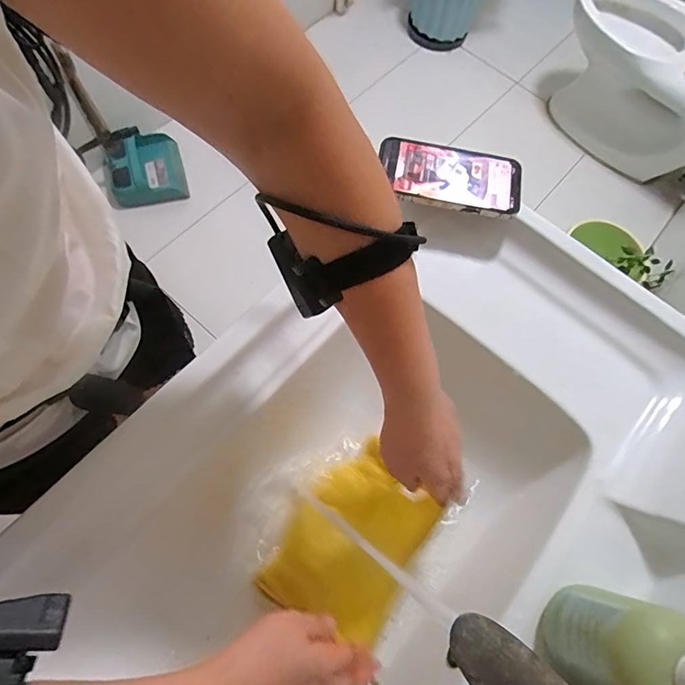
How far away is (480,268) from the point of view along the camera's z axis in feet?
1.701

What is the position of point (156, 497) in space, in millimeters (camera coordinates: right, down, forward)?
(-179, 149, 427)

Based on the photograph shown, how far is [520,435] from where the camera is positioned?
49.0 cm

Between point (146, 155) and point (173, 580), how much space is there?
1.336 m

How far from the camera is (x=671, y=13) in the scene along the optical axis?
1.290 metres

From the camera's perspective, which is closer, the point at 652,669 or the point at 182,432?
the point at 652,669

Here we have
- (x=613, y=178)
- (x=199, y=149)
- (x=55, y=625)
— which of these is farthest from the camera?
(x=613, y=178)

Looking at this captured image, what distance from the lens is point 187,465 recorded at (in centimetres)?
44.2

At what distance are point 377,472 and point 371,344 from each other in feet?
0.818

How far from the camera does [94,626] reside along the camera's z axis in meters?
0.381

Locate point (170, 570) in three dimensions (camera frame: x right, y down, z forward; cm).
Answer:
(-16.7, 22.1, 43.2)

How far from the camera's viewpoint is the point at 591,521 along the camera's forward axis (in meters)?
0.433

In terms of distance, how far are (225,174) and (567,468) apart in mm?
1308

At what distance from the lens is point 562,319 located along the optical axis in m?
0.499

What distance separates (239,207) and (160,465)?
2.893 ft

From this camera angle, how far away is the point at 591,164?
63.66 inches

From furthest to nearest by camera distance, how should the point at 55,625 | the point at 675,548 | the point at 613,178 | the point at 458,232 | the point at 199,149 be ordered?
1. the point at 613,178
2. the point at 199,149
3. the point at 458,232
4. the point at 675,548
5. the point at 55,625

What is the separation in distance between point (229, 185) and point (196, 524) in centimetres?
121.0

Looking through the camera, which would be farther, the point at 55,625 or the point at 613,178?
the point at 613,178

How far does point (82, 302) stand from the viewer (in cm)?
35.2

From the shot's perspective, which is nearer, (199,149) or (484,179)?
(484,179)

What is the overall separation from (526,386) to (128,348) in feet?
1.325

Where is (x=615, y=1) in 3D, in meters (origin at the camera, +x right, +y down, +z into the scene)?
(0.837, -1.045, 1.363)
